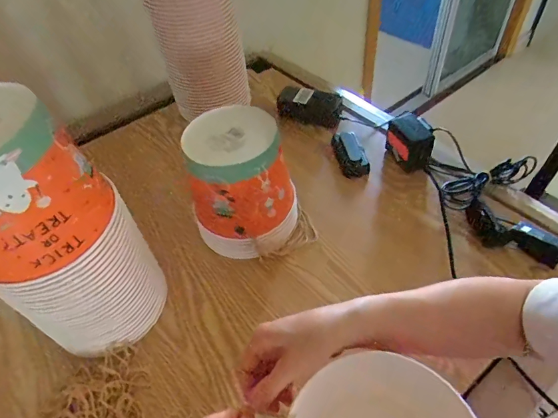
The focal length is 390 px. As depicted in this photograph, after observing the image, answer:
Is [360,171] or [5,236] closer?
[5,236]

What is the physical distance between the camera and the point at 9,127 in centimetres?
33.7

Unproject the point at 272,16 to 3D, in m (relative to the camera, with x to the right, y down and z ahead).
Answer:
(-0.022, -0.607, 1.218)

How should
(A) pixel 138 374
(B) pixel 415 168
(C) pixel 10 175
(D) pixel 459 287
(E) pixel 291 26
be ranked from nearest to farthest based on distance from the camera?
(C) pixel 10 175 < (D) pixel 459 287 < (A) pixel 138 374 < (B) pixel 415 168 < (E) pixel 291 26

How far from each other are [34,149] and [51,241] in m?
0.090

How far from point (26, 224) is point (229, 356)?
292 mm

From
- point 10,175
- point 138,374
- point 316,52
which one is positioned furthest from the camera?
point 316,52

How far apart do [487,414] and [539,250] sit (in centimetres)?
24.9

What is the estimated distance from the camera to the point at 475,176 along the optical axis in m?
0.640

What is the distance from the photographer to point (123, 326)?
1.631 ft

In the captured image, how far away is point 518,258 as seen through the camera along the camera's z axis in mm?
578

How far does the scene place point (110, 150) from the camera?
874 millimetres

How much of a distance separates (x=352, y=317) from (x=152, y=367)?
289 mm

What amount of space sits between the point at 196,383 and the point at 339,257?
28.0 centimetres

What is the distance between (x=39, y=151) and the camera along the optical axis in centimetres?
33.8

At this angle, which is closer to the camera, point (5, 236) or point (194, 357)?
point (5, 236)

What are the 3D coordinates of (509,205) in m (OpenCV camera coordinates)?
(0.373, -0.006, 0.626)

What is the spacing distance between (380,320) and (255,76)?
2.486 ft

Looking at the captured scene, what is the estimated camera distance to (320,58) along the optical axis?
142.3cm

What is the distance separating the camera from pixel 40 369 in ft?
1.723

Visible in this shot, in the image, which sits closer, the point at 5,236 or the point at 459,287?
the point at 5,236

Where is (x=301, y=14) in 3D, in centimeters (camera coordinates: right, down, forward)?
(6.7, -56.8, 112.8)

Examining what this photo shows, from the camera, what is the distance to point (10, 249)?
0.353 metres
